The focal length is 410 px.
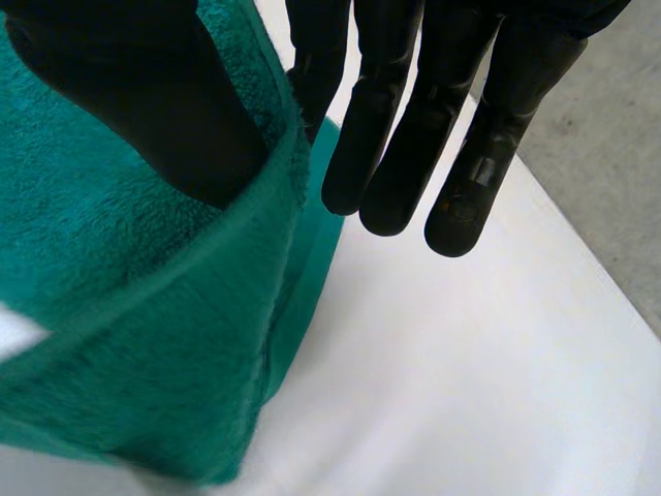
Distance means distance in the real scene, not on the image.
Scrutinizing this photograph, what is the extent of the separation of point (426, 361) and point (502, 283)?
15.1cm

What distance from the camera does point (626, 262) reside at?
1.776 ft

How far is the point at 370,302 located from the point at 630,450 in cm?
29.9

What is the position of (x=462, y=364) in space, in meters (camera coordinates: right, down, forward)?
(0.102, 0.090, 0.307)

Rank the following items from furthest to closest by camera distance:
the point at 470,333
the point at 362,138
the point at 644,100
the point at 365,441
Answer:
1. the point at 644,100
2. the point at 470,333
3. the point at 365,441
4. the point at 362,138

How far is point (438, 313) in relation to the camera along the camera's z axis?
0.320 m

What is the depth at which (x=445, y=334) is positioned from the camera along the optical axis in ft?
1.027

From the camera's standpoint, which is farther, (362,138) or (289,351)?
(289,351)

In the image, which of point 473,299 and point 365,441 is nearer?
point 365,441

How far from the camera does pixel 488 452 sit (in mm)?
278

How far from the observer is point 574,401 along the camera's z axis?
36.2 centimetres

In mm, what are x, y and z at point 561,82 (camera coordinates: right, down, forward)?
(307, -212, 527)

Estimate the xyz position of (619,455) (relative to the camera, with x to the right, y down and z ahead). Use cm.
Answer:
(25.9, 18.7, 35.7)

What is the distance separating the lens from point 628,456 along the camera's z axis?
0.363 metres

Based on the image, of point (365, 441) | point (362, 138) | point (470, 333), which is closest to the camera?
point (362, 138)

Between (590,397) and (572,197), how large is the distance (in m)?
0.292

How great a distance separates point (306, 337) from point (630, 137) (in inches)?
19.59

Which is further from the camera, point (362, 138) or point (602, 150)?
point (602, 150)

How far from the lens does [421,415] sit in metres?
0.264

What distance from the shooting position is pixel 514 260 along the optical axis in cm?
42.8

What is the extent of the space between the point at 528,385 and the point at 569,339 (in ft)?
0.362

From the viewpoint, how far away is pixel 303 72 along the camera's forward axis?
0.465ft
